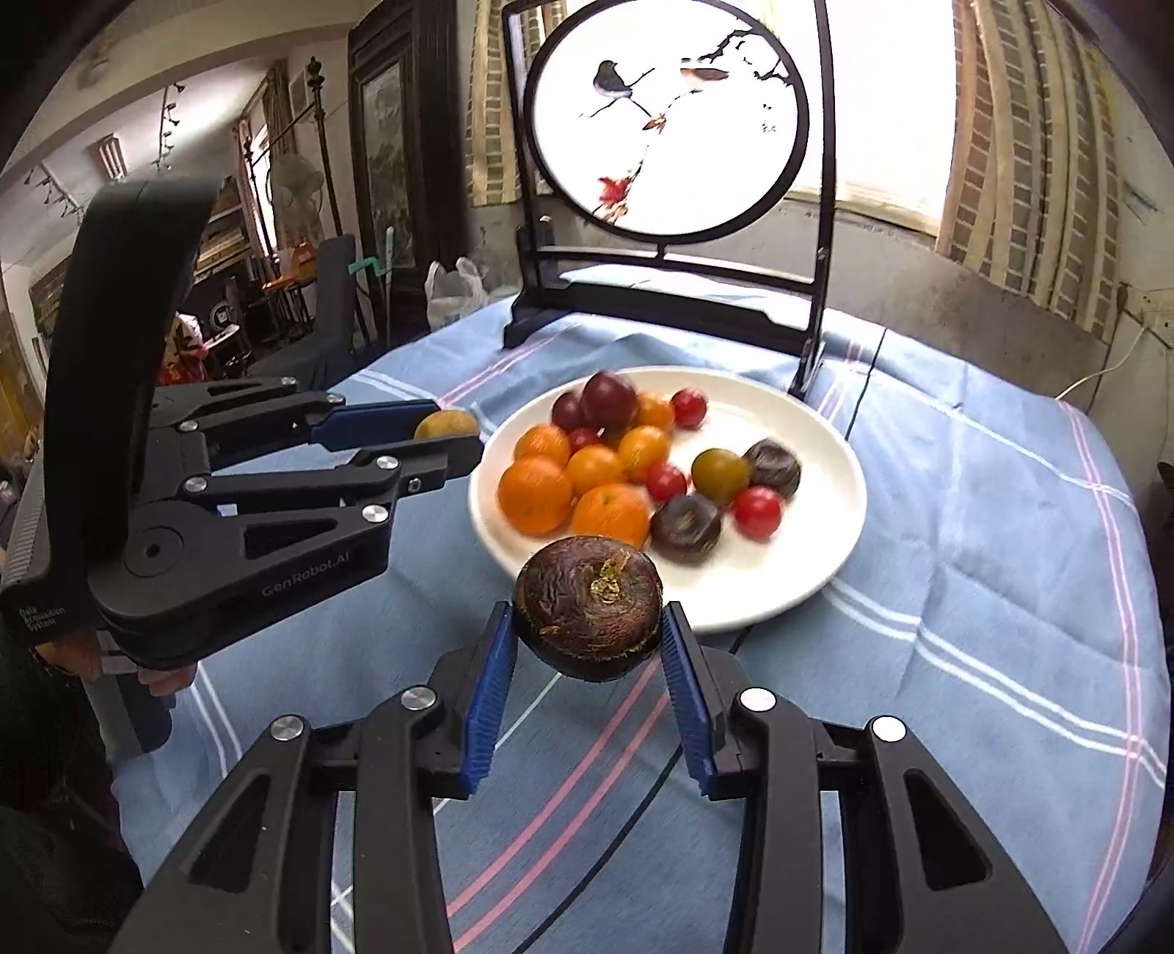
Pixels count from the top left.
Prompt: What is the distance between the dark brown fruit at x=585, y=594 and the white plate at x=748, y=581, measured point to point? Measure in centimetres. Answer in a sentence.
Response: Taking depth into account, the dark brown fruit at x=585, y=594 and the white plate at x=748, y=581 are 15.1 centimetres apart.

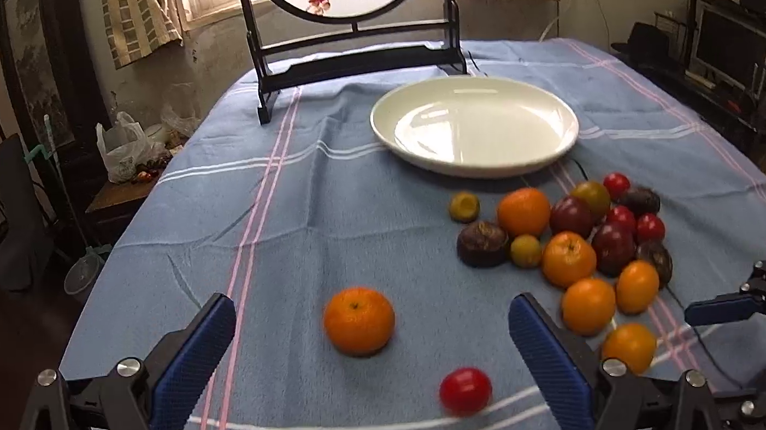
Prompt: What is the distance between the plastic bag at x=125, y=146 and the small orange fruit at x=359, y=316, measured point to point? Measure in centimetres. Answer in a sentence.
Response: Taking depth into account, the plastic bag at x=125, y=146 and the small orange fruit at x=359, y=316 are 118.4 centimetres apart.

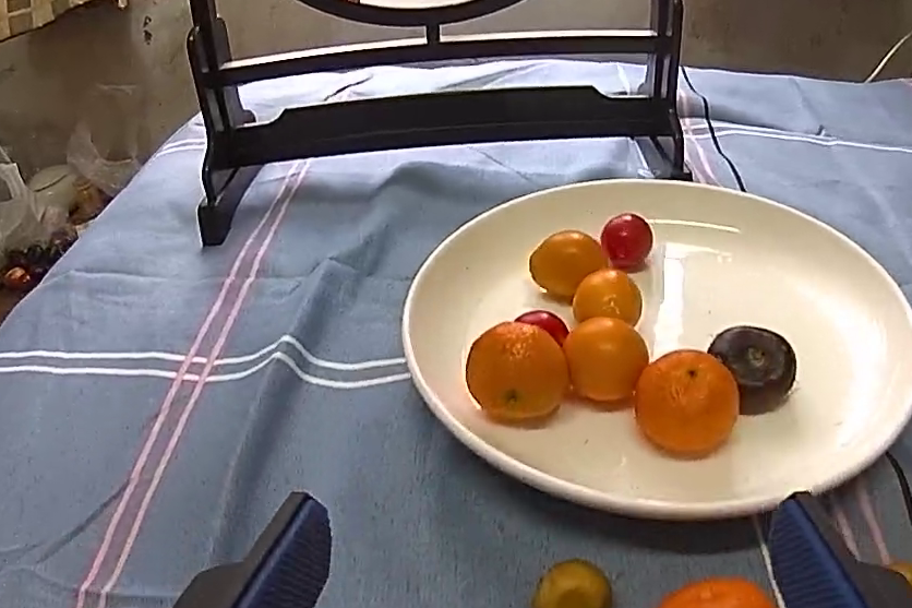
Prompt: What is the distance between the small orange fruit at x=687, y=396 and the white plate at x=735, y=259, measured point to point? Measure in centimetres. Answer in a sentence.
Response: Taking depth into account, the small orange fruit at x=687, y=396 and the white plate at x=735, y=259 are 15.7 centimetres apart.

